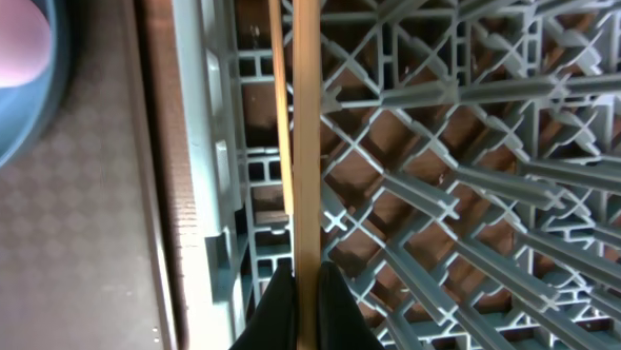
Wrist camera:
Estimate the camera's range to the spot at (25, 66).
Its depth is about 7.3 inches.
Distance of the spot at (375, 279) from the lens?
Its depth is about 9.5 inches.
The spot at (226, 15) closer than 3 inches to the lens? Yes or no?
no
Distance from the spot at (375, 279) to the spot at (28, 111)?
About 9.9 inches, straight-line.
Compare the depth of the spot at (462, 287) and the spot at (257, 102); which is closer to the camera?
I'd say the spot at (257, 102).
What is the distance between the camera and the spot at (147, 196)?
About 9.1 inches.
